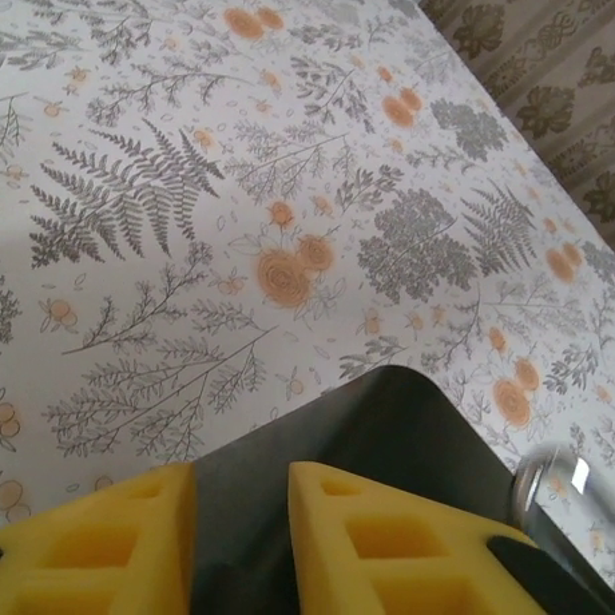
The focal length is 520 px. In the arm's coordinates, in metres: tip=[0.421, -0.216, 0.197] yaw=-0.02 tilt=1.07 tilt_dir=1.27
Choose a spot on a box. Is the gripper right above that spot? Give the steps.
Box: pixel (404, 428)
Where the gripper would land: (66, 561)
Offset right in the picture ~ 0.047 m
Offset up in the picture ~ 0.019 m
Picture right, in the arm's axes = (cos(yaw), sin(yaw)) = (cos(-0.02), sin(-0.02)) = (1.000, -0.020)
Picture up, in the arm's axes = (-sin(yaw), cos(yaw)) = (0.020, 1.000)
Move = offset right * picture right + offset up * picture up = 0.047 * (1.000, -0.020) + 0.019 * (0.020, 1.000) = (0.047, 0.018) m
Target = tip + move = (0.421, -0.216) + (0.047, 0.018) = (0.468, -0.198) m
Length of the move = sqrt(0.047**2 + 0.018**2) = 0.050 m
Lined up (within 0.02 m)? 0.050 >= 0.02, so no
